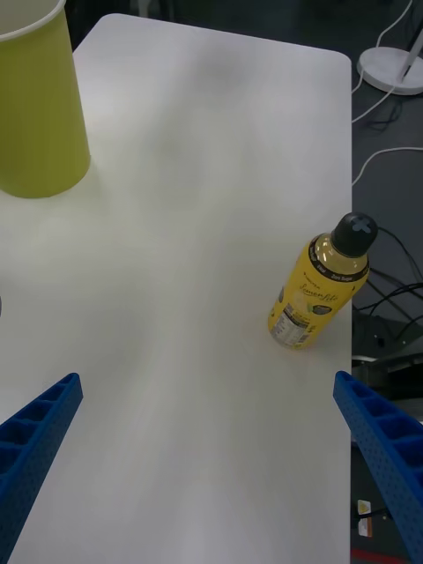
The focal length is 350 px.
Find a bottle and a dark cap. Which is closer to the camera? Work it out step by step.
Bottle: pixel (325, 275), depth ≈ 29.6 cm
Dark cap: pixel (354, 233), depth ≈ 26.6 cm
Compare the depths: 26.6 < 29.6
Answer: dark cap
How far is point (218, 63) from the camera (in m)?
0.753
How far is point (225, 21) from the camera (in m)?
2.484
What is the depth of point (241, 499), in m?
0.350
